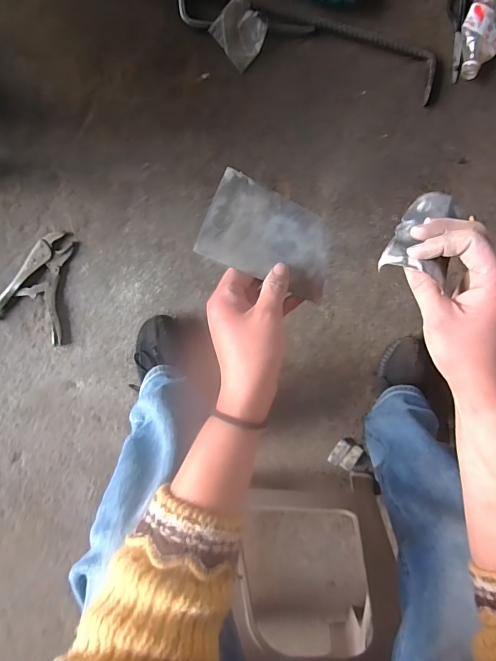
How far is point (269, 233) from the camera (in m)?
0.348
